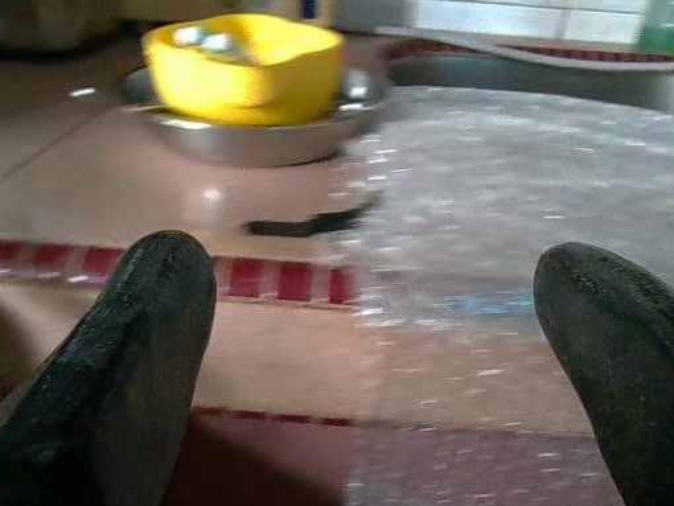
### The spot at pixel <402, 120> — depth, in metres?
approximately 0.287 metres

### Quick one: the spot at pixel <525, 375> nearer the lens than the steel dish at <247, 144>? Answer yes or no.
yes

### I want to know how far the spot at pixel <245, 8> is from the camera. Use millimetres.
approximately 515 millimetres

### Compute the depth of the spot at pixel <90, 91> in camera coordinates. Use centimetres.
approximately 38.8 centimetres

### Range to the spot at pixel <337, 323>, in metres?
approximately 0.204 metres

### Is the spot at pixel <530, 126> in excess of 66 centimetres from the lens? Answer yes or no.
no

